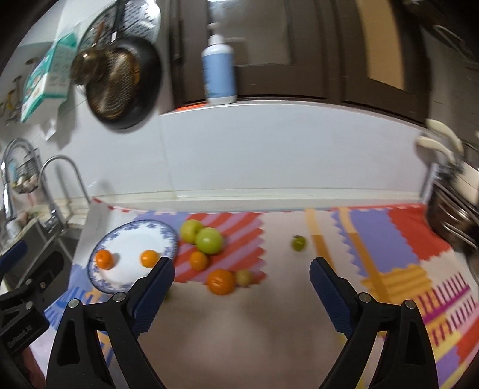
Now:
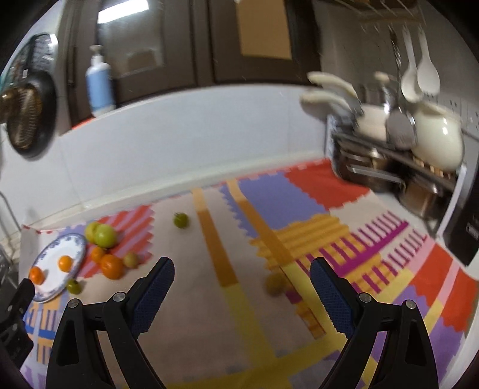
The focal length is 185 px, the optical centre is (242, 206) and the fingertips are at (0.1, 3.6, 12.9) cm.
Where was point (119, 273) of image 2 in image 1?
[227, 290]
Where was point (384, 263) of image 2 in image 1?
[447, 321]
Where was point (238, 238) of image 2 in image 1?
[351, 274]
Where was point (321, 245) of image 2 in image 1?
[412, 296]
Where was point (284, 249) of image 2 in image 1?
[387, 294]
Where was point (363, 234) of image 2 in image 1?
[440, 291]
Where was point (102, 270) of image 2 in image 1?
[205, 282]
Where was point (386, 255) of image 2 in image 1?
[449, 315]
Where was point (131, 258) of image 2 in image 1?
[246, 277]
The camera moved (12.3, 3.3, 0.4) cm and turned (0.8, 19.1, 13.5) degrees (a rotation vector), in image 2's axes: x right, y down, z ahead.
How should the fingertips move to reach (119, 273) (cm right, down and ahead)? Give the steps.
Match in image 1: (227, 290)
Lens distortion: too large to triangulate
Depth by eye ~ 22.8 cm
Right of the camera ~ -19.3 cm
Down from the camera ~ 10.6 cm
From the fingertips = (right, down, depth) - fingertips = (-19.3, 10.6, 22.8) - (0.1, 3.6, 12.9) = (-19.4, 7.0, 9.9) cm
If I closed now, would that point be between the fingertips? no
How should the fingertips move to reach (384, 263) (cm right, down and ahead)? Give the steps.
Match in image 1: (447, 321)
Lens distortion: too large to triangulate
Depth by eye ~ 21.7 cm
Right of the camera ~ 22.5 cm
Down from the camera ~ 9.0 cm
From the fingertips = (right, down, depth) - fingertips = (22.5, 9.0, 21.7) - (0.1, 3.6, 12.9) = (22.4, 5.4, 8.8) cm
If I closed now, would that point be between the fingertips? no
